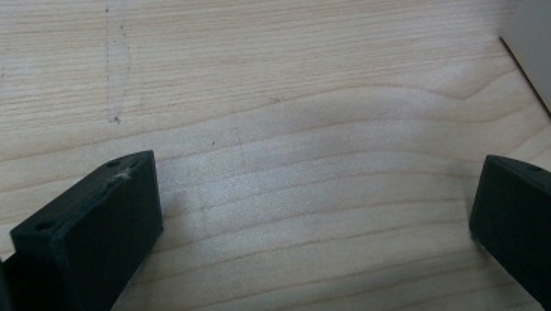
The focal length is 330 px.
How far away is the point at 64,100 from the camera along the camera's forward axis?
0.473 ft

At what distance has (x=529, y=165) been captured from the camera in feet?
0.280

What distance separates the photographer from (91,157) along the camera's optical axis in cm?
13.4

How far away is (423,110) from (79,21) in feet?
0.556

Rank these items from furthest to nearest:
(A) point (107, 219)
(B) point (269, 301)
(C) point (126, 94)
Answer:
(C) point (126, 94) > (B) point (269, 301) > (A) point (107, 219)

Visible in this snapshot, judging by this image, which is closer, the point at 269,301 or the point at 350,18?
the point at 269,301

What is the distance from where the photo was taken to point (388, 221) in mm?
127

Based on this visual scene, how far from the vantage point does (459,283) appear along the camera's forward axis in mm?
119

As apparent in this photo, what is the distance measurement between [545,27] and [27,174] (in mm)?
229

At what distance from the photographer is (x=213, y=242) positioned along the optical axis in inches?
4.84

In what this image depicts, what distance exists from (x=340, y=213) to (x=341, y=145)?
0.096 feet

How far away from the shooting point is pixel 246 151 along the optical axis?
13.7cm

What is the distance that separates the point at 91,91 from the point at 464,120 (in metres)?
0.167

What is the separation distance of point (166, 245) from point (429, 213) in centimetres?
10.2

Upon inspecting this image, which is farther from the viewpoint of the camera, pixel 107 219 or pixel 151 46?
pixel 151 46

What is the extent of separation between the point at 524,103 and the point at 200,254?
160 millimetres

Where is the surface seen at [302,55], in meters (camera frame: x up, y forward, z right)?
(0.048, 0.157, 0.013)

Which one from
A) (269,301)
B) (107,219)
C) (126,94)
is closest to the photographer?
(107,219)

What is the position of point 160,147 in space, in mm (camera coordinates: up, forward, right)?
(3, 137, -47)

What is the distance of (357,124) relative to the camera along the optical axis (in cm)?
14.3

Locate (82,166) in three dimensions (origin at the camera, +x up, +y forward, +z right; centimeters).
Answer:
(-0.5, 13.3, -7.7)

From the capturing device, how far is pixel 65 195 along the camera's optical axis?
0.071 m
